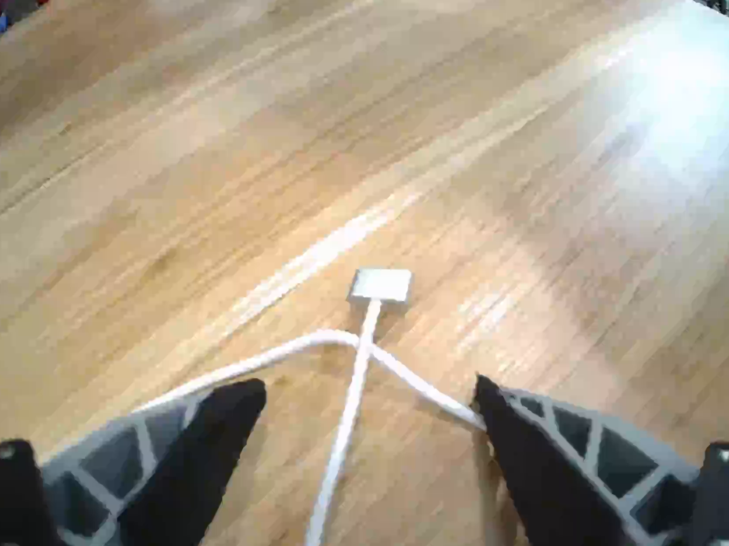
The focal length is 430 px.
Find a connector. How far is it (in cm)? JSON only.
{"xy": [381, 285], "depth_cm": 13.9}
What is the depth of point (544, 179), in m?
0.161
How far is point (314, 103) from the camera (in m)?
0.216
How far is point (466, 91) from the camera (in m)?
0.200
